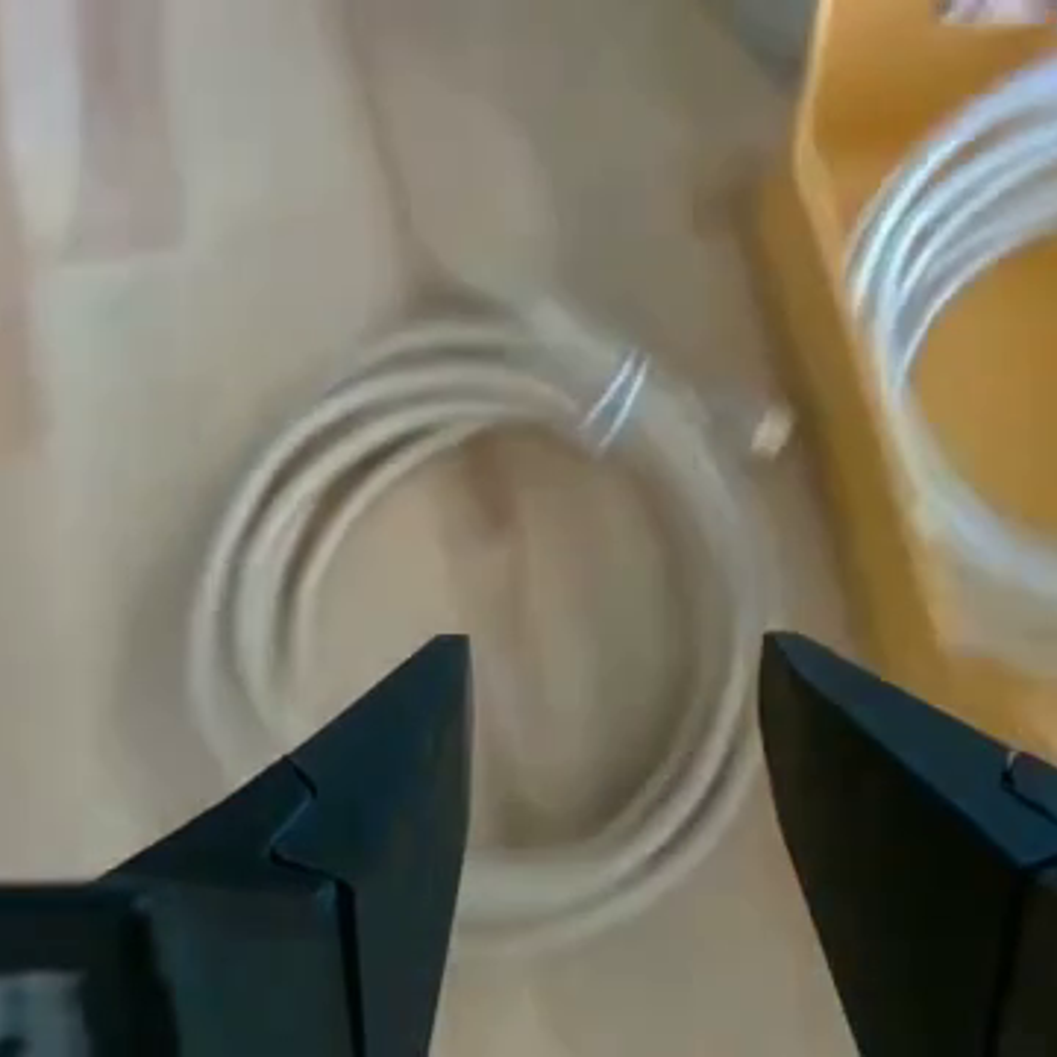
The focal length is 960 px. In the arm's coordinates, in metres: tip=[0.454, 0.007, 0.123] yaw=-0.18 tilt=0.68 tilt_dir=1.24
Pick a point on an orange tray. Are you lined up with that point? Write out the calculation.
Orange tray: at (905, 553)
Where the gripper would land if lowered vertically: (530, 758)
Error right in the picture ≈ 0.090 m
Error up in the picture ≈ 0.048 m
Picture right, in the arm's axes = (cos(yaw), sin(yaw)) = (cos(-0.18), sin(-0.18)) = (0.984, -0.179)
Picture up, in the arm's axes = (-sin(yaw), cos(yaw)) = (0.179, 0.984)
Move = error right * picture right + error up * picture up = 0.090 * (0.984, -0.179) + 0.048 * (0.179, 0.984) = (0.097, 0.031) m
Target = tip + move = (0.454, 0.007) + (0.097, 0.031) = (0.551, 0.038) m
Distance to move = sqrt(0.097^2 + 0.031^2) = 0.102 m
Lined up (within 0.02 m)? 0.102 >= 0.02, so no
